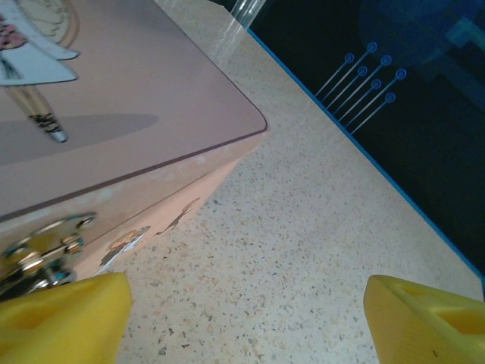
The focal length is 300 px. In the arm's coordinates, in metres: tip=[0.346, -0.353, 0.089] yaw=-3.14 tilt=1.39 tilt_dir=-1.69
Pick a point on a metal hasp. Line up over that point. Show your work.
Metal hasp: at (44, 249)
Where the gripper would land: (153, 362)
Error right in the image ≈ -0.057 m
Error up in the image ≈ -0.006 m (measured parallel to the ground, though from here the point appears above the landing spot)
Image right, in the arm's axes = (cos(yaw), sin(yaw)) = (cos(-3.14), sin(-3.14)) = (-1.000, -0.002)
Image up, in the arm's axes = (-sin(yaw), cos(yaw)) = (0.002, -1.000)
Move = error right * image right + error up * image up = -0.057 * (-1.000, -0.002) + (-0.006) * (0.002, -1.000) = (0.057, 0.006) m
Goal = tip + move = (0.346, -0.353) + (0.057, 0.006) = (0.403, -0.347) m
Length of the move = sqrt(0.057^2 + 0.006^2) = 0.057 m
Lined up before the move (within 0.02 m)? 0.057 >= 0.02, so no
